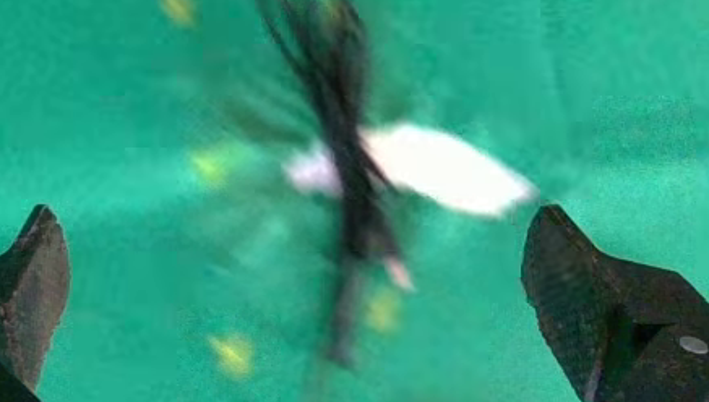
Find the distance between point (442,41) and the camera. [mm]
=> Point (442,41) sits about 317 mm away.
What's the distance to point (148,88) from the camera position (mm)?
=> 277 mm, roughly.
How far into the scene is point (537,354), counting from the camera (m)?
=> 0.317 m or so.
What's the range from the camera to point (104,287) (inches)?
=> Roughly 10.5 in.
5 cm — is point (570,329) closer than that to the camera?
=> no
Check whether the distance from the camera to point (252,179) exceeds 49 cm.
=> no
